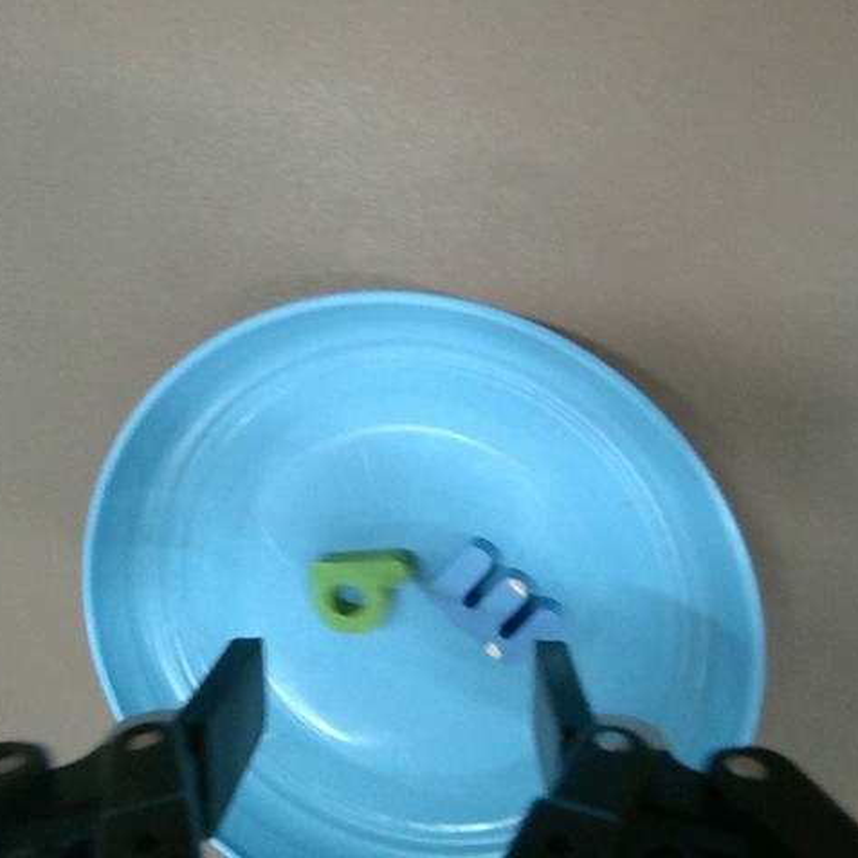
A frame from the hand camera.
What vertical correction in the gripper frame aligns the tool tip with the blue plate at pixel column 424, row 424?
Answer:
up by 6.1 centimeters
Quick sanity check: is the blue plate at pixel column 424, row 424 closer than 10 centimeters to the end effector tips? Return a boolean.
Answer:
true
